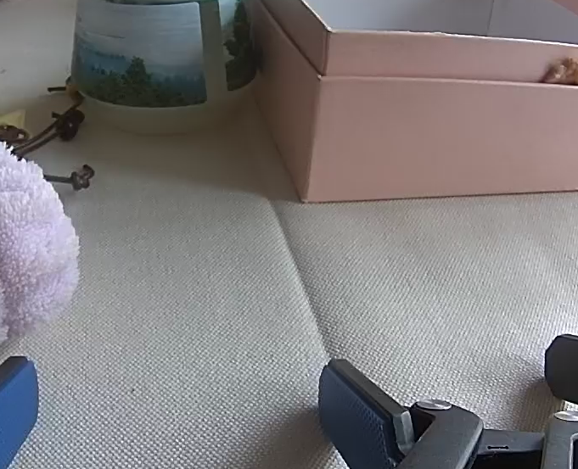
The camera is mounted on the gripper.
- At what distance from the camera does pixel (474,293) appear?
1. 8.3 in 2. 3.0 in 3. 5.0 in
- 1. 8.3 in
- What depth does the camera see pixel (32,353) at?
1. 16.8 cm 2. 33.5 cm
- 1. 16.8 cm
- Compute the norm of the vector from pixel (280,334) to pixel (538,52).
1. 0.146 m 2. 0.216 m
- 1. 0.146 m
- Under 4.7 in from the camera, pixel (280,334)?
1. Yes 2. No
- 2. No
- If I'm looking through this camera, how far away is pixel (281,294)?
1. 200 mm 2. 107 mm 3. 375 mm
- 1. 200 mm
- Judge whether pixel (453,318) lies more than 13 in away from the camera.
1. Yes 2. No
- 2. No
